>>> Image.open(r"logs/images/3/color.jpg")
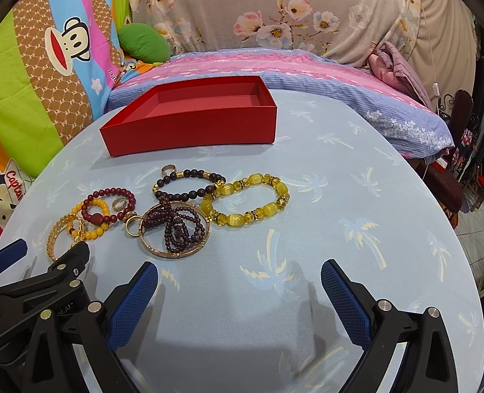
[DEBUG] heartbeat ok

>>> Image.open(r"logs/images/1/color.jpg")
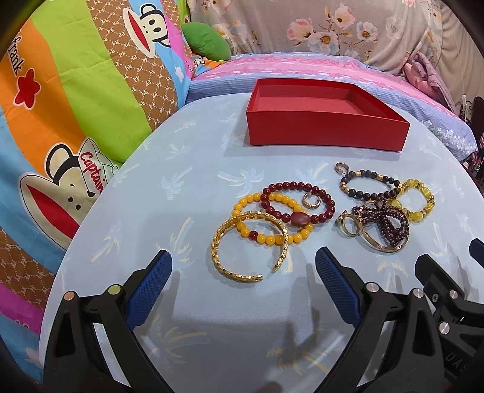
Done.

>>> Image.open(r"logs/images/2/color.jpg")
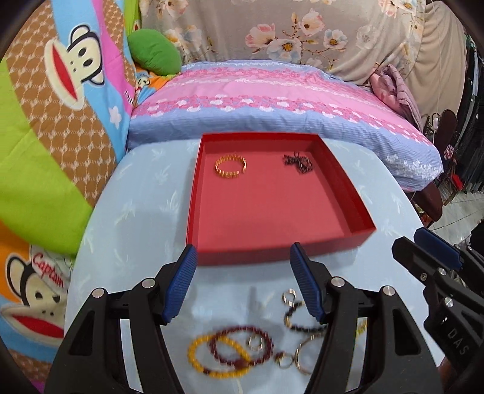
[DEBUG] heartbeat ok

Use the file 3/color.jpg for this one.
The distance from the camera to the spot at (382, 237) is 14.8 cm.
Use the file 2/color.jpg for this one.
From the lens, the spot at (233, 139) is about 35.5 cm away.
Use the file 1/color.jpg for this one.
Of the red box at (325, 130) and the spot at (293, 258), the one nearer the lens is the spot at (293, 258).
